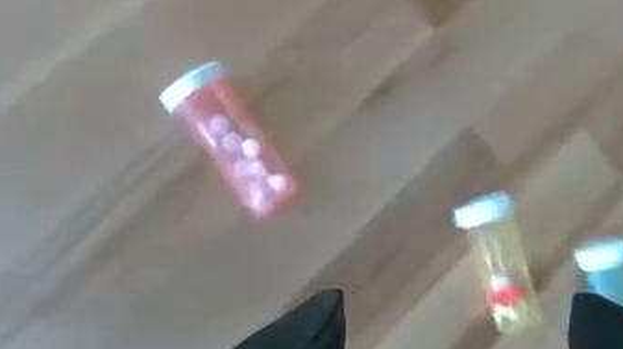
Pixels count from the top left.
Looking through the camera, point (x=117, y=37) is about 0.270 m away.
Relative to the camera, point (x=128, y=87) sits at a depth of 0.269 m.
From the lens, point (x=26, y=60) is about 0.264 m away.
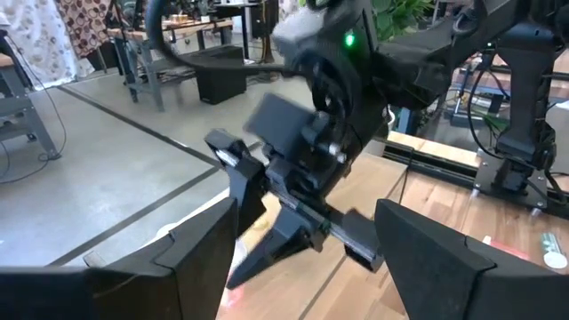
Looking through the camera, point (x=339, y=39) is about 0.204 m away.
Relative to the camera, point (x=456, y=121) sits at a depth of 2.337 m.
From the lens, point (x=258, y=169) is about 0.248 m away.
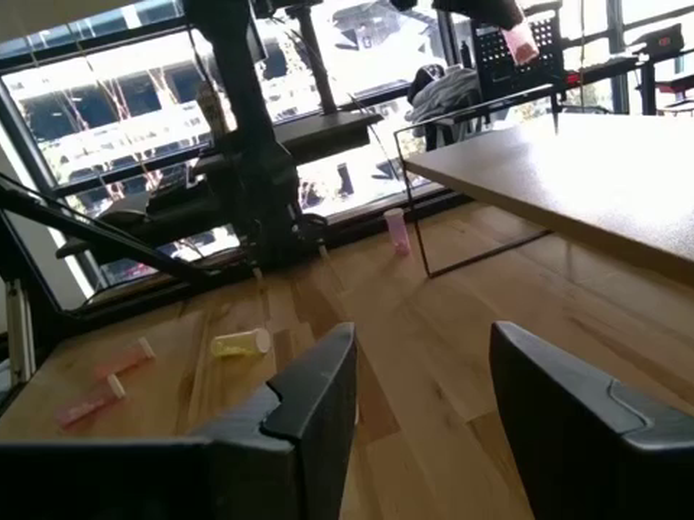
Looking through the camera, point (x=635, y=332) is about 0.367 m away.
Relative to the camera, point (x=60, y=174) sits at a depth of 3.463 m.
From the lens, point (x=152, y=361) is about 0.576 m away.
